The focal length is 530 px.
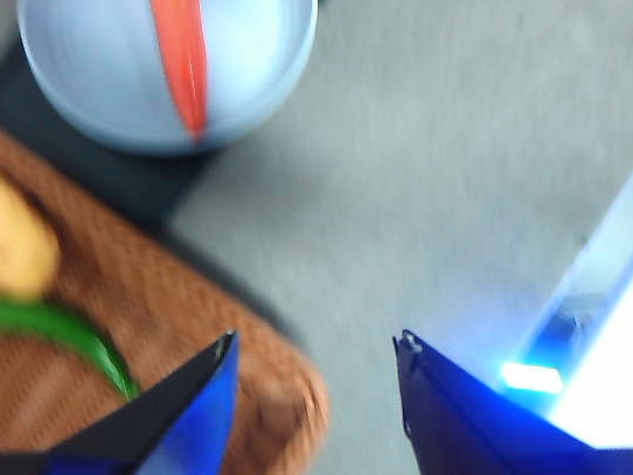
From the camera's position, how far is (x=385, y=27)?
0.392 m

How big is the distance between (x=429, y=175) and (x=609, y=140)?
0.431 feet

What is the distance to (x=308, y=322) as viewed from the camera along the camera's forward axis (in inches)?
14.34

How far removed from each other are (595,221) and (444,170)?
0.361ft

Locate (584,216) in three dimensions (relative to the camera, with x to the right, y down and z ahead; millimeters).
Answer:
(188, -15, 374)

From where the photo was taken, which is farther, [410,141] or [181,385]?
[410,141]

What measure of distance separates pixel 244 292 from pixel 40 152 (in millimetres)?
174

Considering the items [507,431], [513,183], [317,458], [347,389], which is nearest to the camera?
[507,431]

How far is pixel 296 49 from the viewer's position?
1.208 ft

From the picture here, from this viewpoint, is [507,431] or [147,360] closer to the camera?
[507,431]

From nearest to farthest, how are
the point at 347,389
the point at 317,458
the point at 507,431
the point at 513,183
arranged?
the point at 507,431, the point at 347,389, the point at 317,458, the point at 513,183

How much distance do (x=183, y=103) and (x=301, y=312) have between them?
162 mm

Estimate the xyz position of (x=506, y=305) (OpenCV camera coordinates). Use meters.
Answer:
(0.131, 0.047, 0.366)

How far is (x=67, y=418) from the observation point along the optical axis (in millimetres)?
347

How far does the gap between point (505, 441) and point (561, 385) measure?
0.332 metres

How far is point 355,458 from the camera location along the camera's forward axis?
80 millimetres

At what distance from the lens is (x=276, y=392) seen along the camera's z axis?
9.8cm

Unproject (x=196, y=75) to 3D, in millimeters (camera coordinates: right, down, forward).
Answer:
(-80, -109, 357)

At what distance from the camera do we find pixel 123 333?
353 millimetres

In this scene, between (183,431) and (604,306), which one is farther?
(604,306)

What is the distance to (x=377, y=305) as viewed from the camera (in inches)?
14.42

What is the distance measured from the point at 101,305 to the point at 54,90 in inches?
5.78

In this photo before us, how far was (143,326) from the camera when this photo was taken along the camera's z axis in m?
0.353
